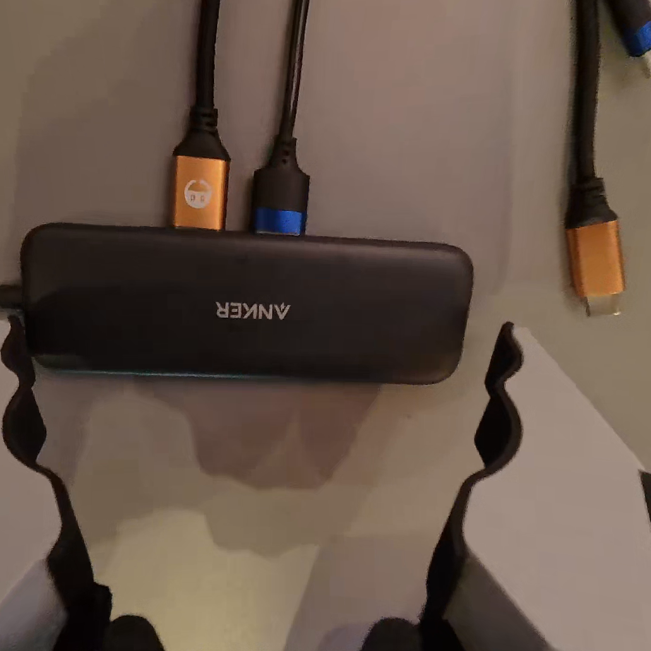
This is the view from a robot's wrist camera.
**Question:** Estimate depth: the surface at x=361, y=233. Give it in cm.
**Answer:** Roughly 14.9 centimetres from the viewpoint.

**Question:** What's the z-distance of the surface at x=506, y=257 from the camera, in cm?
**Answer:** It's about 15.9 centimetres away.

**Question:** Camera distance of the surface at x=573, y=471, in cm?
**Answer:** It's roughly 8.7 centimetres from the lens.

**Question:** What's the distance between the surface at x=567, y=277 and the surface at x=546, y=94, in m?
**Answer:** They're about 0.051 metres apart.

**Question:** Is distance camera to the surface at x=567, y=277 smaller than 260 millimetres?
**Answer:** Yes

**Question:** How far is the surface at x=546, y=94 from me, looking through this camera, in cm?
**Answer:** It's about 15.1 centimetres away.

